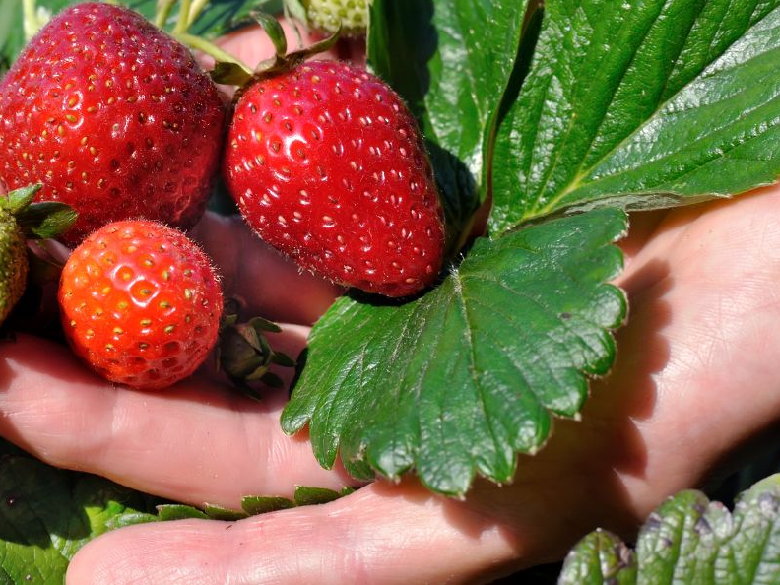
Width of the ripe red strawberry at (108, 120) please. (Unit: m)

The real-world width of the ripe red strawberry at (108, 120) is close to 0.035 m.

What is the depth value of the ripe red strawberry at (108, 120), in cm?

The ripe red strawberry at (108, 120) is at a depth of 27.6 cm.

